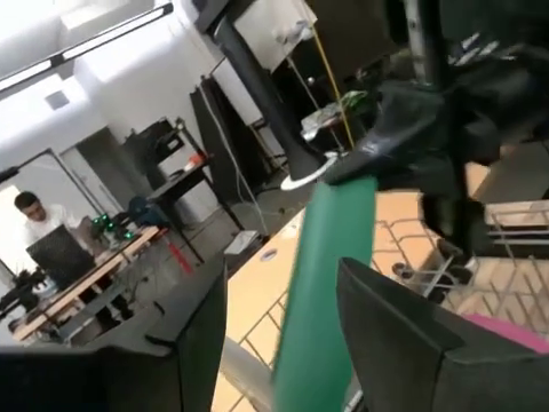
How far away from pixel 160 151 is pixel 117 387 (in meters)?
3.326

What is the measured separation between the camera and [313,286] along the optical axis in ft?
0.708

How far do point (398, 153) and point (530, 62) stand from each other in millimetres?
101

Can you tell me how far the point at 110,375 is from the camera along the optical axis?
34 mm

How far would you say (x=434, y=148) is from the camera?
239mm

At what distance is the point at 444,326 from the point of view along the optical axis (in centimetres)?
6.8

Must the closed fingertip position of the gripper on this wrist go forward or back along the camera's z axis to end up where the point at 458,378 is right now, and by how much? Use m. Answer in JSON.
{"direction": "back", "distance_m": 0.053}

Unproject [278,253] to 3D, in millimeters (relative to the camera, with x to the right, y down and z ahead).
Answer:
(11, 167, 1309)

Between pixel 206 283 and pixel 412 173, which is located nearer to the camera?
pixel 206 283

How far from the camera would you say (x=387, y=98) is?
0.851 feet

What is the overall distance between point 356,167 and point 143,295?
362.4 centimetres

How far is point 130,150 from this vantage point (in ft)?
10.240

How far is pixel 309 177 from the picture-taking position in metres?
2.195

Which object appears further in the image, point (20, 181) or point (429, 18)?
point (20, 181)

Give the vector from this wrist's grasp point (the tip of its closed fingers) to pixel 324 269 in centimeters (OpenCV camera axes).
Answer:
(2.7, 1.7, 10.9)

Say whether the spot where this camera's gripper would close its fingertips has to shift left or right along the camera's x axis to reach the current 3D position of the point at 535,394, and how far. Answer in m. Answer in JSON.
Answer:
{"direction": "right", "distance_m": 0.028}

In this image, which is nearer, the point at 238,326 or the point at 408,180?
the point at 408,180

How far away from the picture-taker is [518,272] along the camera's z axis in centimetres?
66.8

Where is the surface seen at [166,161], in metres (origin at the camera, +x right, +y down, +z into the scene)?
(-0.964, -0.391, 3.231)

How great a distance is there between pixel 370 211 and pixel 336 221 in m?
0.022

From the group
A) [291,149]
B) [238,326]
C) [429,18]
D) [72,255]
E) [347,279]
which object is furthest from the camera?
[72,255]

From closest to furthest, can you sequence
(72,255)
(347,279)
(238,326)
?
(347,279) < (238,326) < (72,255)

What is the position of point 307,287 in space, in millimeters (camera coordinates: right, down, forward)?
(19, 48, 217)

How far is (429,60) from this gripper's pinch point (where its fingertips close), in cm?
18.8

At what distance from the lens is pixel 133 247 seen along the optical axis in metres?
2.857

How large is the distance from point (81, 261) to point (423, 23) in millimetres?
3071

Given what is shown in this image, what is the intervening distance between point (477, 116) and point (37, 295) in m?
3.351
